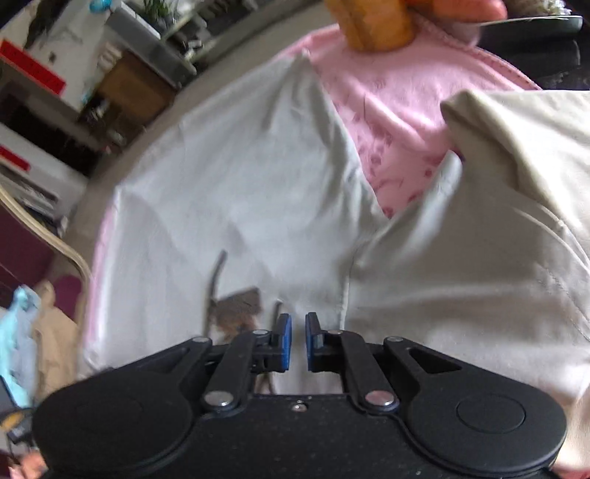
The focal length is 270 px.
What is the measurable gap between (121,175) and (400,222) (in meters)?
2.281

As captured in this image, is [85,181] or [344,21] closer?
[344,21]

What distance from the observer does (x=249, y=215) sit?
229mm

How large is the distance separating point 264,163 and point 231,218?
61 millimetres

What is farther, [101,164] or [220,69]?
[101,164]

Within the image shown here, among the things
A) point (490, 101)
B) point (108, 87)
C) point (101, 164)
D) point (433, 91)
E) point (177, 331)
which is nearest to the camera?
point (490, 101)

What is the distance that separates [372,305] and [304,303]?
45mm

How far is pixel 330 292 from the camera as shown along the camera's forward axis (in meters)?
0.164

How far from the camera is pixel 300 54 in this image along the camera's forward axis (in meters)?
0.298

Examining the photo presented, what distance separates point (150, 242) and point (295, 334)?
9.46 inches

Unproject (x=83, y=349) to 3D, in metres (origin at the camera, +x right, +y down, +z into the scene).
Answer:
(-0.375, 0.161, 0.341)

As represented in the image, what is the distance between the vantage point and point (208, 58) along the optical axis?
166.0cm

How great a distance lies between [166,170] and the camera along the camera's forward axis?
36.6cm

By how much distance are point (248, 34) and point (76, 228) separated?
2.523m

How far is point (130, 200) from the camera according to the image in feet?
1.338

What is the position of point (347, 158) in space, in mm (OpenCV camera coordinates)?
(35, -74, 200)

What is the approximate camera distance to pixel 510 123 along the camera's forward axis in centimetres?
10.9

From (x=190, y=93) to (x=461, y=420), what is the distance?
2172 mm

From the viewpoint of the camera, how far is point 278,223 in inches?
8.23

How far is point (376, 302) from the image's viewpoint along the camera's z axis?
14.4cm

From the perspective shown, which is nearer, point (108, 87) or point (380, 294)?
point (380, 294)

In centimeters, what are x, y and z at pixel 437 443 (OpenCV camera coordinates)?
(2.6, 3.6, 3.9)

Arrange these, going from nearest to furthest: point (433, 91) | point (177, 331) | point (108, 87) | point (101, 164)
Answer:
point (433, 91) → point (177, 331) → point (108, 87) → point (101, 164)
